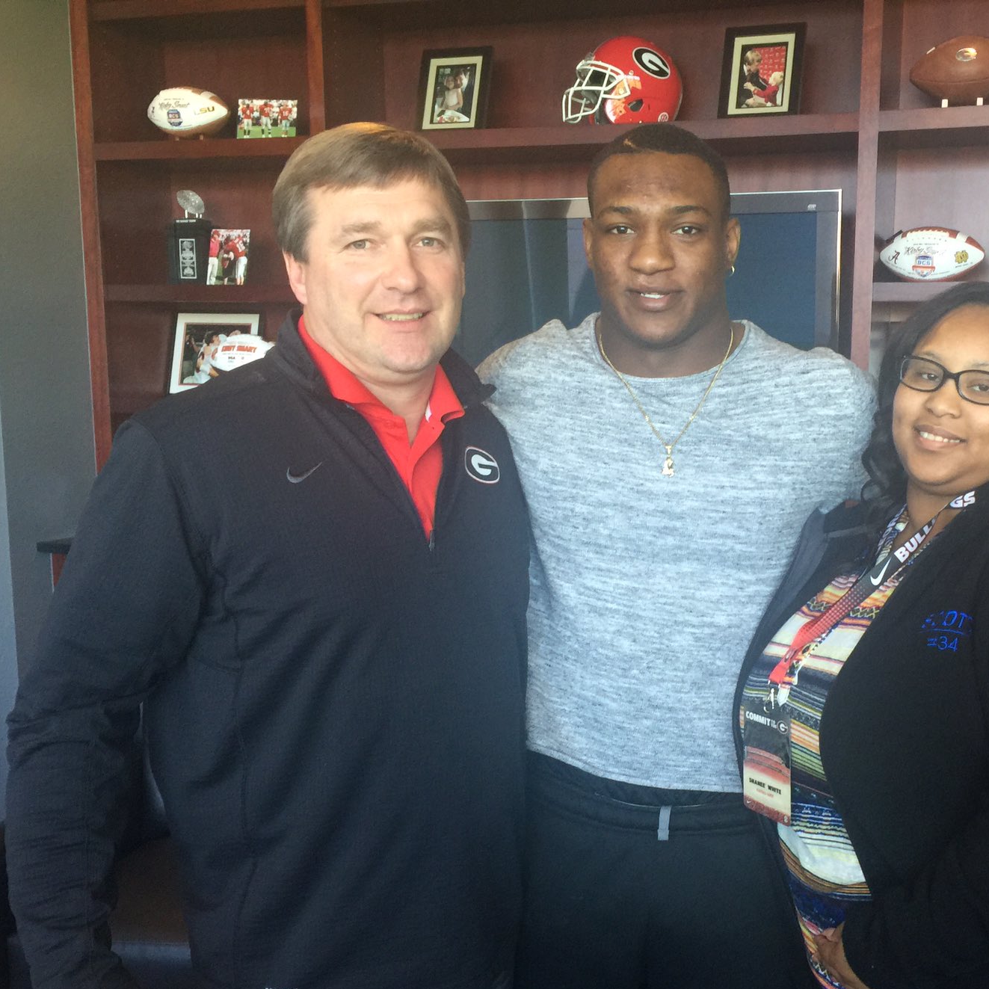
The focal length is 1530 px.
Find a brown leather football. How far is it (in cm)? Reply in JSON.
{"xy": [964, 69], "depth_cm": 317.3}
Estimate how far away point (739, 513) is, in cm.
199.0
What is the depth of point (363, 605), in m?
1.74
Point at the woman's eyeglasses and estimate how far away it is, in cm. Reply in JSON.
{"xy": [963, 378], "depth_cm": 182.4}
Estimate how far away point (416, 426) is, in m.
1.90
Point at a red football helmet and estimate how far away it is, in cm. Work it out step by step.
Position in the image: (625, 84)
Edges: (565, 97), (679, 74)
Size in the image = √((679 − 565)² + (97 − 74)²) = 116 px
Real size ≈ 25.8 cm
Depth = focal length × real size ÷ size in the image = 1530 × 25.8 ÷ 116 = 340.3 cm
